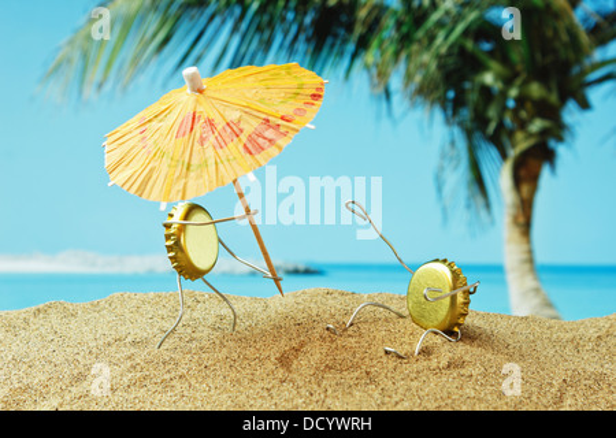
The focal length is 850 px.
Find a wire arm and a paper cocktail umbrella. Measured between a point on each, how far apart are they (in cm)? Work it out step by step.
Wire arm: at (375, 229), depth ≈ 34.7 cm
Paper cocktail umbrella: at (212, 134), depth ≈ 32.2 cm
Difference in the image plane ≈ 7.4 cm
Depth difference = 34.7 - 32.2 = 2.5 cm
Total distance = √(difference in the image plane² + depth difference²) = √(7.4² + 2.5²) = 7.8 cm
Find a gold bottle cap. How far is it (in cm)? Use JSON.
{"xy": [190, 241], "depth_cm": 33.3}
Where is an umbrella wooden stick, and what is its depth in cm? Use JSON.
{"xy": [258, 234], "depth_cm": 33.7}
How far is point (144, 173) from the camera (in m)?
0.328
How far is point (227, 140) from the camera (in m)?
0.318
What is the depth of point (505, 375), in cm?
31.7
